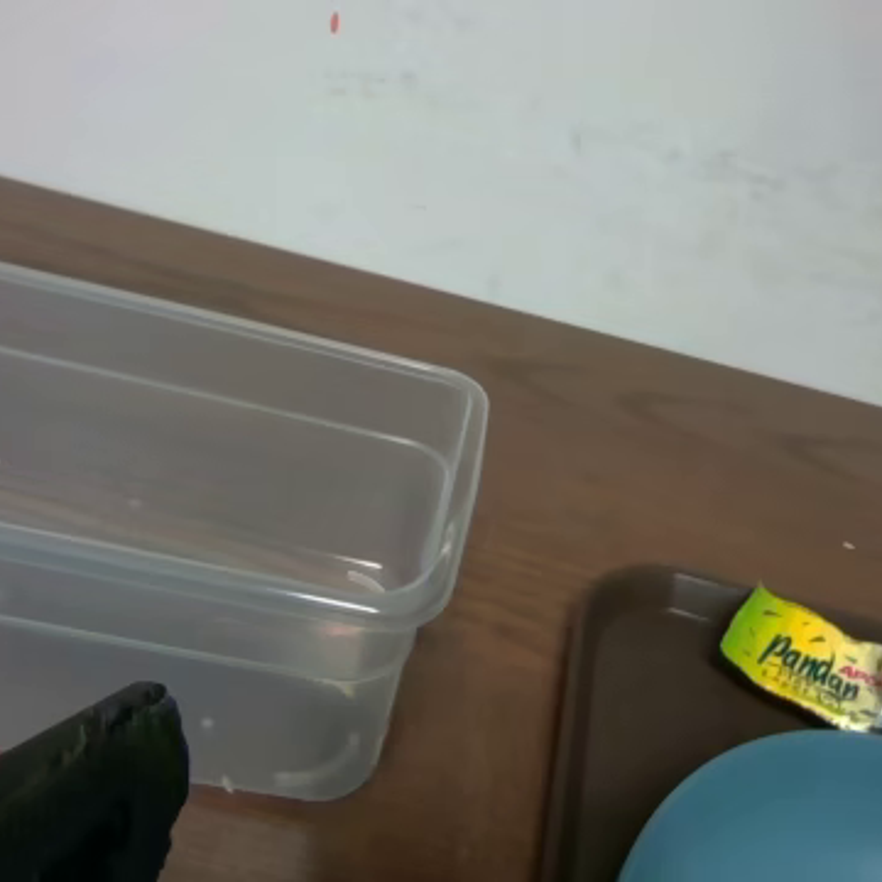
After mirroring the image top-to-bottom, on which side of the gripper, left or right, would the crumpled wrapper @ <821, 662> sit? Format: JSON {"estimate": "right"}
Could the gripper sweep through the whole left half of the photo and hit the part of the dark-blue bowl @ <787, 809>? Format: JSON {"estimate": "no"}
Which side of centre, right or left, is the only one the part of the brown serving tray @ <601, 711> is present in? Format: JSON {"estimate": "right"}
